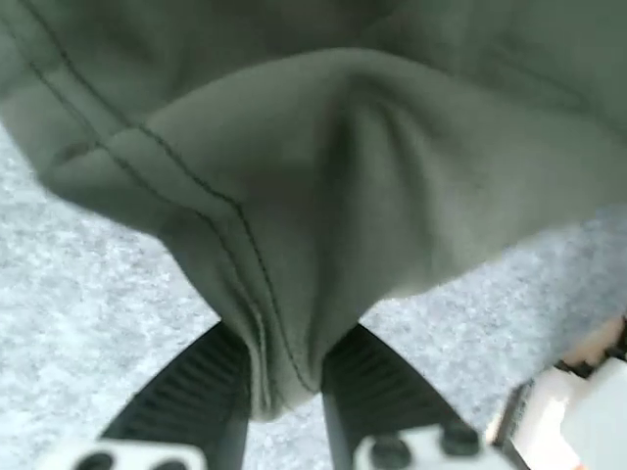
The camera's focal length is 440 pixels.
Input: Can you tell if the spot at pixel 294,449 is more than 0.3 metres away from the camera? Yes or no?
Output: no
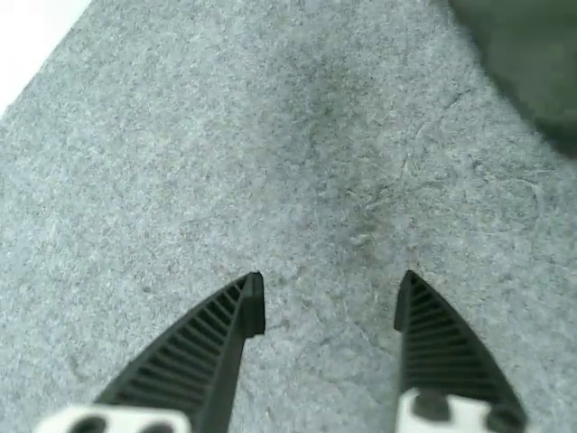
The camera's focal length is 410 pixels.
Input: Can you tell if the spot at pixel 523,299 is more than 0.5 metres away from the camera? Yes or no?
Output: no
